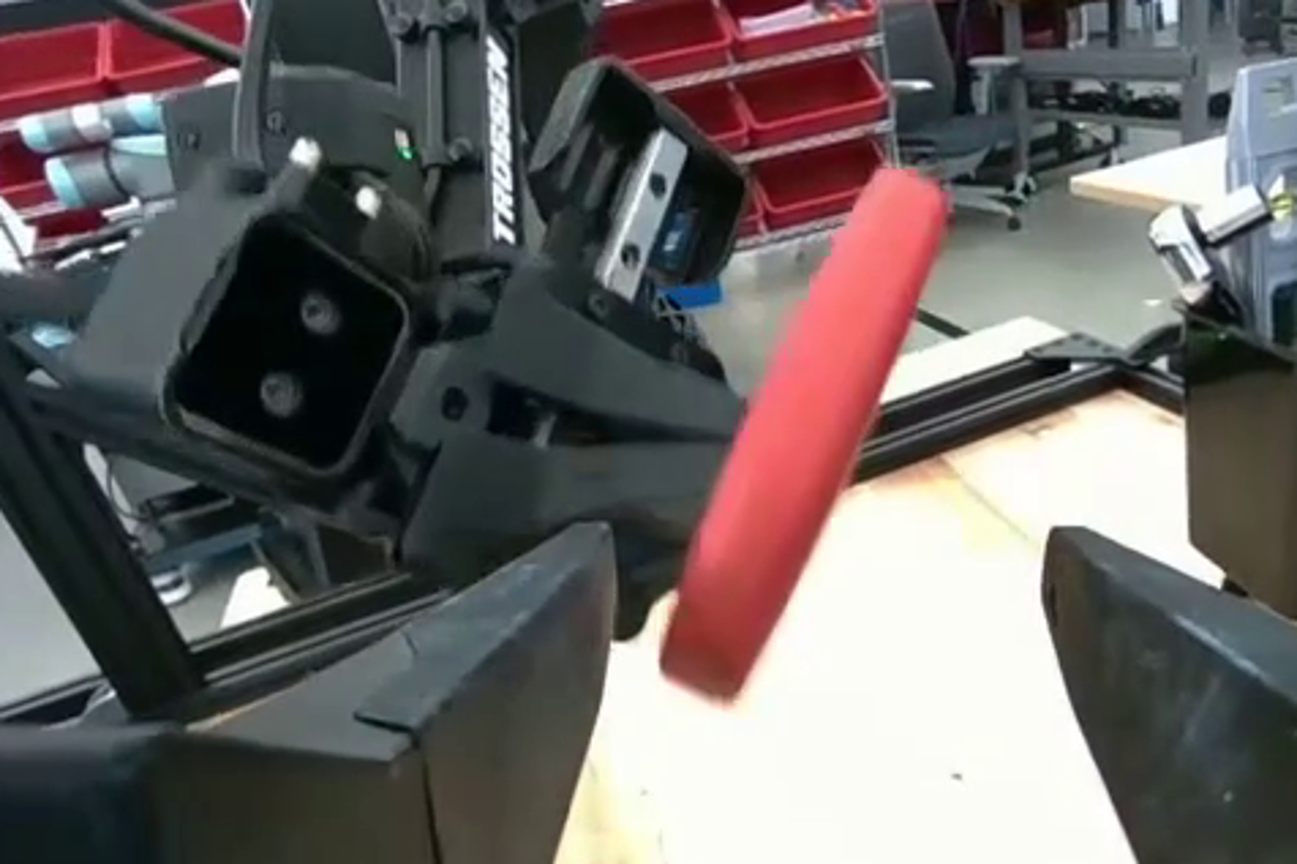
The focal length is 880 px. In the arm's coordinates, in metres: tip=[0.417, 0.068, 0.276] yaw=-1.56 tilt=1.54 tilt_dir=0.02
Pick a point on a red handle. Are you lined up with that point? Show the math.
Red handle: at (799, 440)
Going straight down, the gripper lands at: (832, 551)
Error right in the picture ≈ 0.000 m
Error up in the picture ≈ 0.000 m
Picture right, in the arm's axes = (cos(yaw), sin(yaw)) = (cos(-1.56), sin(-1.56)) = (0.011, -1.000)
Picture up, in the arm's axes = (-sin(yaw), cos(yaw)) = (1.000, 0.011)
Move = error right × picture right + error up × picture up = 0.000 × (0.011, -1.000) + 0.000 × (1.000, 0.011) = (0.000, 0.000) m
Goal = tip + move = (0.417, 0.068) + (0.000, 0.000) = (0.417, 0.068) m
Length of the move = √(0.000² + 0.000²) = 0.000 m
Lined up (within 0.02 m)? 0.000 < 0.02, so yes
